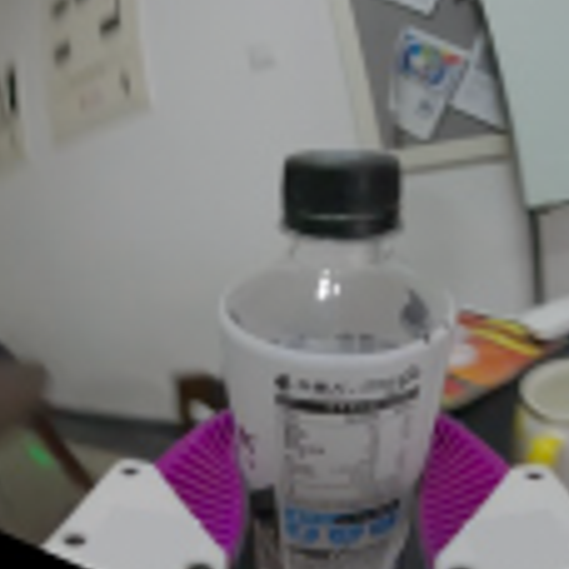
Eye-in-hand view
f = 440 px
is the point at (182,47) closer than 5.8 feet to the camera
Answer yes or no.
Yes
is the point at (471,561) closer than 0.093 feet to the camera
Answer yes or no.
No
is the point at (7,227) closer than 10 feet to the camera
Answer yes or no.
Yes
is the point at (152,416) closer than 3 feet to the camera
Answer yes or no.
No
